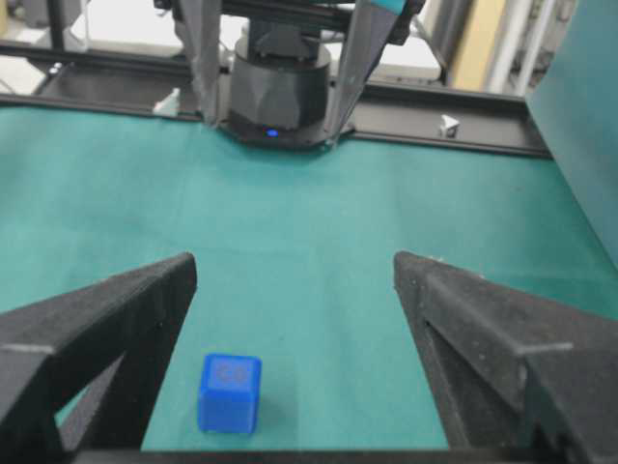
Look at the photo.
How much further from the lens than the surface at (322, 304) is the spot at (463, 120)?
0.303 metres
How much is the distance from the surface at (322, 304) to the spot at (463, 120)?
0.421 metres
Which one is deeper in the image, the surface at (149, 26) or the block at (230, 391)?
the surface at (149, 26)
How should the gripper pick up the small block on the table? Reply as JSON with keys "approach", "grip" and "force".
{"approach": "from above, with a finger on either side", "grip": "close on two opposite side faces", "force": "gentle, just enough to stop it slipping"}
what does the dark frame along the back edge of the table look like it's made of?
metal, by the look of it
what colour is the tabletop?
teal green
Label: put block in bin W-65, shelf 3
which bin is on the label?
The label says bin W-65.
Say the depth of the surface at (429, 74).
1.050 metres
